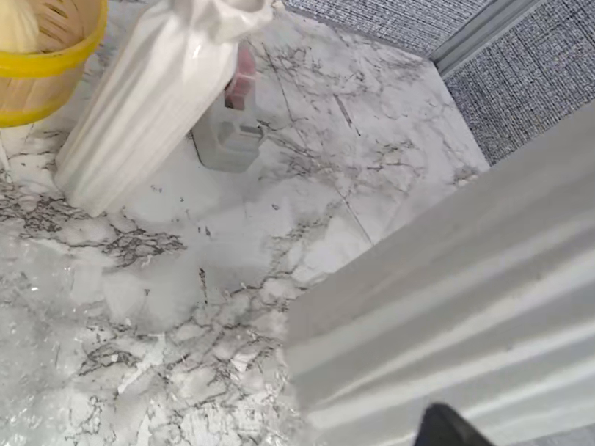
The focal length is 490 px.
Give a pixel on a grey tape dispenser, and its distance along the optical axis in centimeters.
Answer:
[228,137], 39.6 centimeters

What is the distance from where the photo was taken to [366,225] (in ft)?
1.733

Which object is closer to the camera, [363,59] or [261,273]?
[261,273]

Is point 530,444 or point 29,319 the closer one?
point 29,319

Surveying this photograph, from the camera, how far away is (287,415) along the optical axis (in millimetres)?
368

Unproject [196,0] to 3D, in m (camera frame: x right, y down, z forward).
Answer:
(-0.043, -0.092, 0.205)

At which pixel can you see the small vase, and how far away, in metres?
(152, 83), 0.234 metres

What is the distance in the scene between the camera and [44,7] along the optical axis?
0.319 metres

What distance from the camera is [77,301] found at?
289 millimetres

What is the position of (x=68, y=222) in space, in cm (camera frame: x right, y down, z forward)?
(-15.0, 0.2, 30.3)

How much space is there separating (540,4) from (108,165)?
76.9 centimetres

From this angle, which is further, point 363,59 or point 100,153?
point 363,59

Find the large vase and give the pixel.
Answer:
[549, 275]

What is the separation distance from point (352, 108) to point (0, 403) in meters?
0.490

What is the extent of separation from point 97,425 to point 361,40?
602 mm

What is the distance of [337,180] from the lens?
0.534 metres

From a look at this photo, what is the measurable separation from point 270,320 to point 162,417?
115 mm

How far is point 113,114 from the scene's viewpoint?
253 millimetres

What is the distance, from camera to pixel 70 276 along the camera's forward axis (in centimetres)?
29.0

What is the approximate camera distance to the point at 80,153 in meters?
0.279
